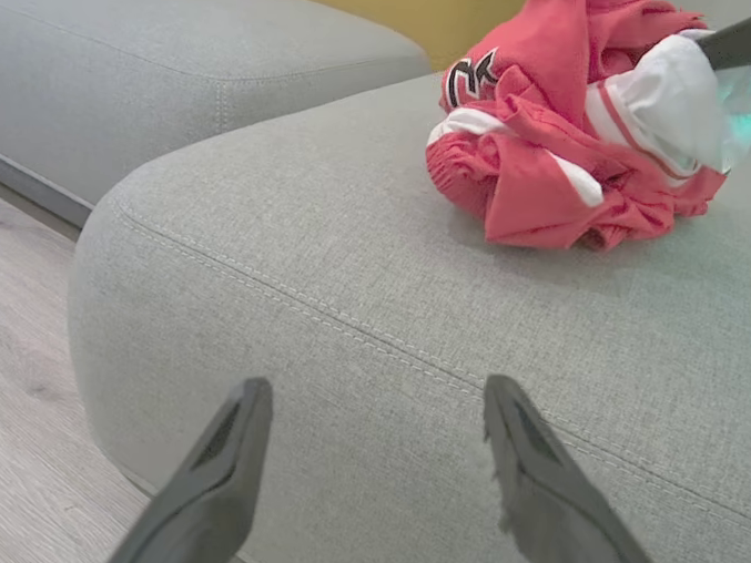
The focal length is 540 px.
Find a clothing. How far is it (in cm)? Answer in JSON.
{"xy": [561, 155], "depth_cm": 29.1}
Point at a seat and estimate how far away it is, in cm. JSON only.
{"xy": [683, 367], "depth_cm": 28.5}
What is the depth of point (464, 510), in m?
0.27
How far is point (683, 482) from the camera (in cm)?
25.1
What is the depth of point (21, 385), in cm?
63.9
